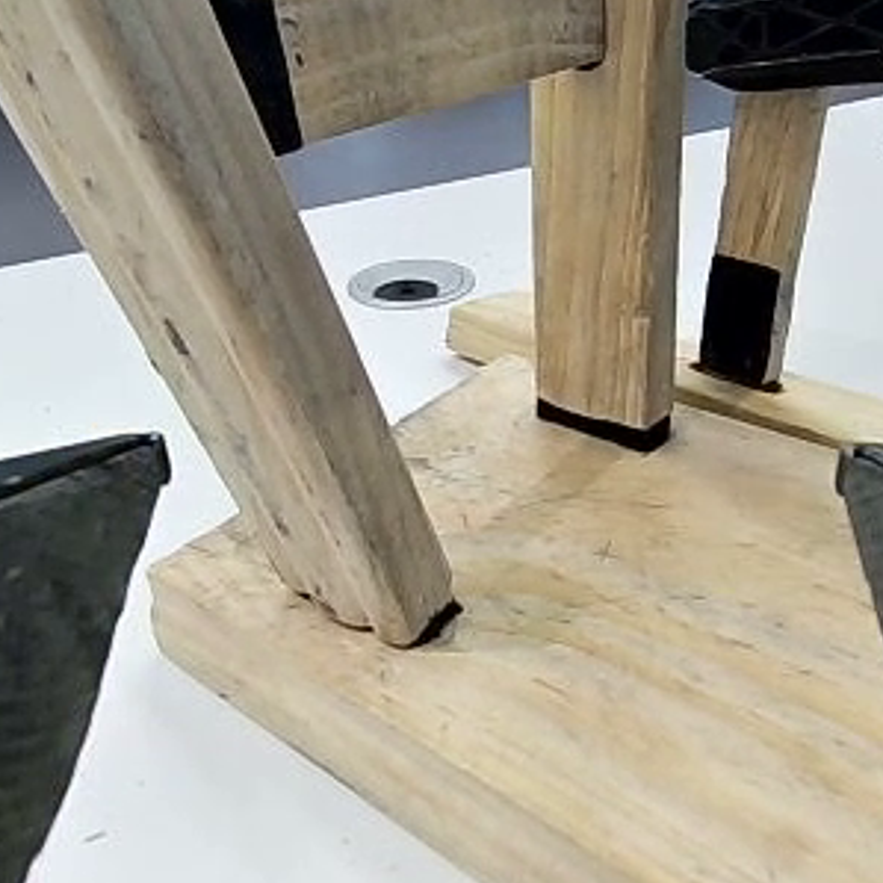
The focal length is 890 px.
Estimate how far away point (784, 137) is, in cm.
25.3
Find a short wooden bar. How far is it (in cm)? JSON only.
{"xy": [763, 211], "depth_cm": 26.4}
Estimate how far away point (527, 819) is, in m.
0.148
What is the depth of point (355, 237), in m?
0.468
